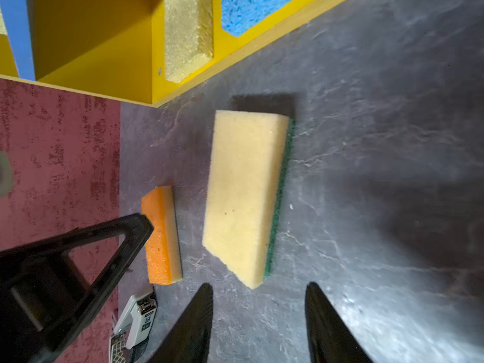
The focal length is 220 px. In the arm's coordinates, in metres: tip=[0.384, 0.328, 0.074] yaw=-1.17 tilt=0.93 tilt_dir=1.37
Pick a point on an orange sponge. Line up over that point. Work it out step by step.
Orange sponge: at (157, 202)
Spot straight below the gripper: (327, 262)
Gap right in the picture ≈ -0.229 m
Gap up in the picture ≈ 0.018 m
Picture right, in the arm's axes = (cos(yaw), sin(yaw)) = (cos(-1.17), sin(-1.17)) = (0.390, -0.921)
Picture up, in the arm's axes = (-sin(yaw), cos(yaw)) = (0.921, 0.390)
Move = gap right × picture right + gap up × picture up = -0.229 × (0.390, -0.921) + 0.018 × (0.921, 0.390) = (-0.073, 0.218) m
Target = tip + move = (0.384, 0.328) + (-0.073, 0.218) = (0.311, 0.546) m
Distance to move = √((-0.073)² + 0.218²) = 0.230 m
Lined up already (within 0.02 m)? 0.230 ≥ 0.02, so no
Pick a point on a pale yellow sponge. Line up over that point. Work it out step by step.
Pale yellow sponge: at (249, 138)
Spot straight below the gripper: (327, 262)
Gap right in the picture ≈ -0.046 m
Gap up in the picture ≈ 0.075 m
Picture right, in the arm's axes = (cos(yaw), sin(yaw)) = (cos(-1.17), sin(-1.17)) = (0.390, -0.921)
Picture up, in the arm's axes = (-sin(yaw), cos(yaw)) = (0.921, 0.390)
Move = gap right × picture right + gap up × picture up = -0.046 × (0.390, -0.921) + 0.075 × (0.921, 0.390) = (0.051, 0.072) m
Target = tip + move = (0.384, 0.328) + (0.051, 0.072) = (0.435, 0.400) m
Distance to move = √(0.051² + 0.072²) = 0.088 m
Lined up already (within 0.02 m)? 0.088 ≥ 0.02, so no
